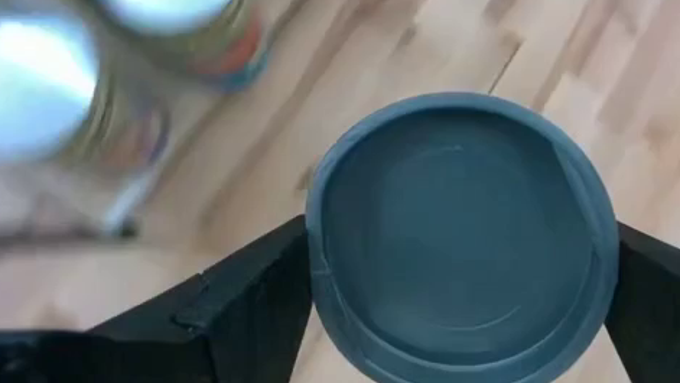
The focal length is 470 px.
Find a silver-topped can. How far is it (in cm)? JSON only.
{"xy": [38, 104], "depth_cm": 20.7}
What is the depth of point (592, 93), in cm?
40.7
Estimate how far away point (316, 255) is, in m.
0.098
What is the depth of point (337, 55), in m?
0.377
